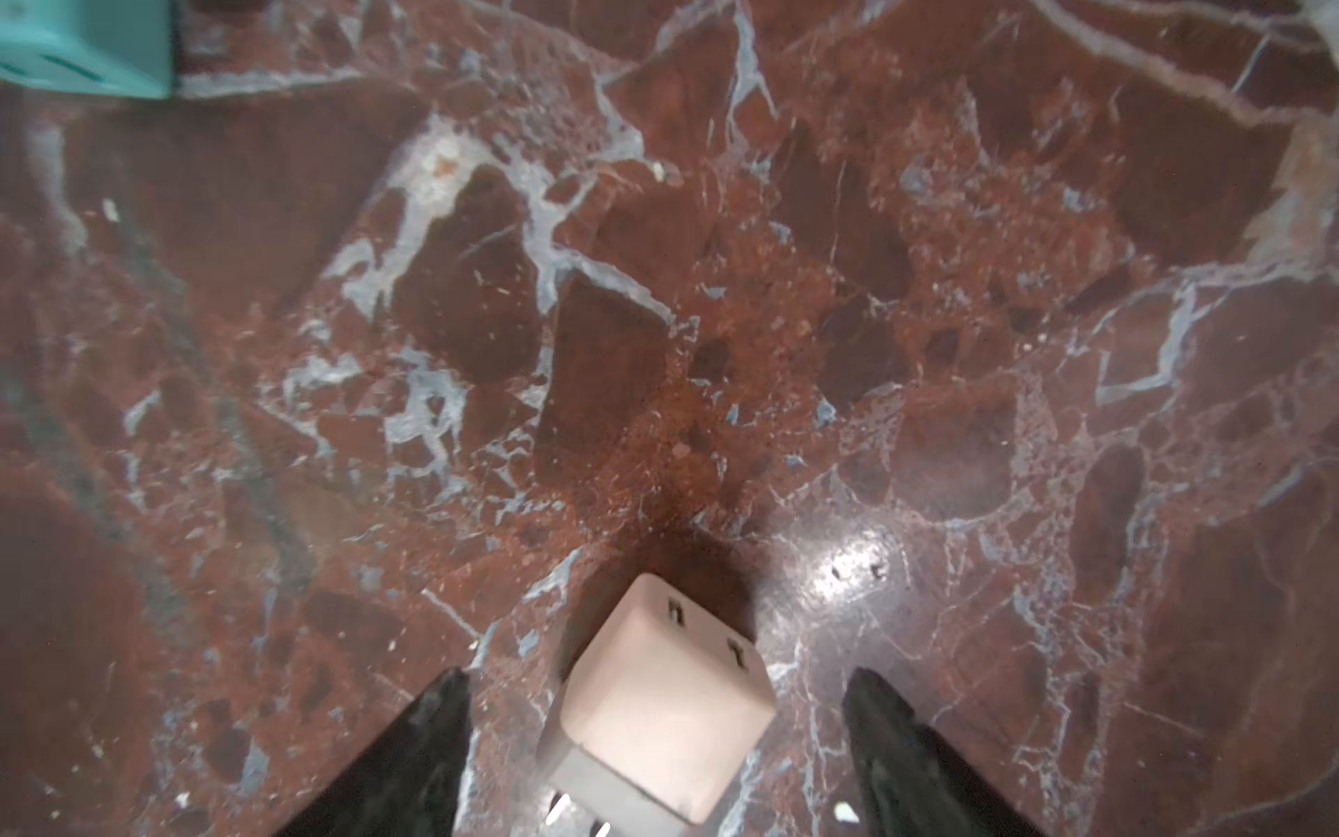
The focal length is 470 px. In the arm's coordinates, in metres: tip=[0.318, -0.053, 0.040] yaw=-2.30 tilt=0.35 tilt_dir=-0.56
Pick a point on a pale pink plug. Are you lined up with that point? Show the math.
Pale pink plug: pixel (658, 710)
Spot straight below the gripper: (650, 652)
Offset right in the picture ≈ 0.002 m
Offset up in the picture ≈ -0.013 m
Picture right, in the arm's axes = (cos(yaw), sin(yaw)) = (cos(-2.30), sin(-2.30)) = (-0.666, -0.746)
Picture up, in the arm's axes = (-sin(yaw), cos(yaw)) = (0.746, -0.666)
Move = offset right × picture right + offset up × picture up = 0.002 × (-0.666, -0.746) + (-0.013) × (0.746, -0.666) = (-0.011, 0.007) m
New position = tip + move = (0.318, -0.053) + (-0.011, 0.007) = (0.307, -0.046) m
Length of the move = √((-0.011)² + 0.007²) = 0.013 m
Lined up (within 0.02 m)? 0.013 < 0.02, so yes
